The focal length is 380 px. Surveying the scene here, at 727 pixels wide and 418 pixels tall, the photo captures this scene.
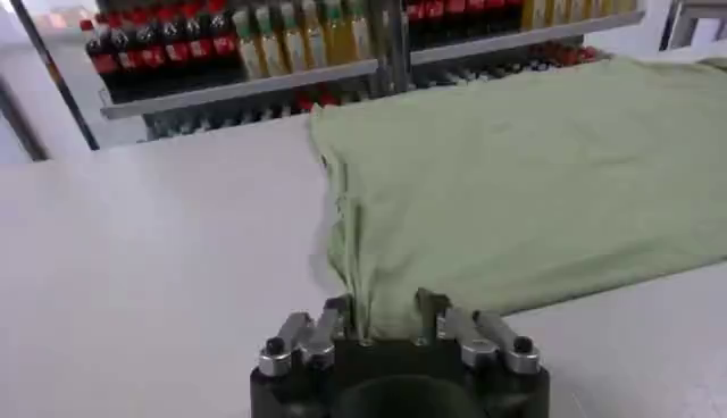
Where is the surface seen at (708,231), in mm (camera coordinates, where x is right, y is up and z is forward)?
(242, -12, 262)

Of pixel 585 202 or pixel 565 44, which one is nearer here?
pixel 585 202

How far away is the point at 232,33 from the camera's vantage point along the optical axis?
1160mm

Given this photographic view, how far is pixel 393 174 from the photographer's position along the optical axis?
1.281 ft

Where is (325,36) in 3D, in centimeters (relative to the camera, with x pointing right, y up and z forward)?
(-12.7, 57.4, 121.2)

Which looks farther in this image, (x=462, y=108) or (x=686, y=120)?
(x=462, y=108)

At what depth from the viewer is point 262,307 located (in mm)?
258

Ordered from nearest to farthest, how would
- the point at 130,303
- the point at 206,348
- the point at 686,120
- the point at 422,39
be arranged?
the point at 206,348 < the point at 130,303 < the point at 686,120 < the point at 422,39

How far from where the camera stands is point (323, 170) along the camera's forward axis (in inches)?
16.53

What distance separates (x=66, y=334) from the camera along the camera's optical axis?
0.842 ft

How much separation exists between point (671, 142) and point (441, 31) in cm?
105.5

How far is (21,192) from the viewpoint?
0.472m

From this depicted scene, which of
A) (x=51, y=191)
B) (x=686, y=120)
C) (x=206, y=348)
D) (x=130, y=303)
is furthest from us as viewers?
(x=51, y=191)

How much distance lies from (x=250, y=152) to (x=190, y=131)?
949mm

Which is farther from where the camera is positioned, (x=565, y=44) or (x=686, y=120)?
(x=565, y=44)

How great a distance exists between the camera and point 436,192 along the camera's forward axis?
1.149ft

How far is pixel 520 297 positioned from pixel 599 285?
5.2 cm

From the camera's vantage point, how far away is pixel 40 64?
1.621 metres

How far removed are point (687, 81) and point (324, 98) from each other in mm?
1055

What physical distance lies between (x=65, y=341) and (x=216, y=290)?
3.97 inches

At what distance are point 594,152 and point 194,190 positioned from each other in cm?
42.8

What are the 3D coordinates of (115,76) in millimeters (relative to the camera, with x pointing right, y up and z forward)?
(-771, 425, 1150)

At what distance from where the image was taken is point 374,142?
46.3 cm
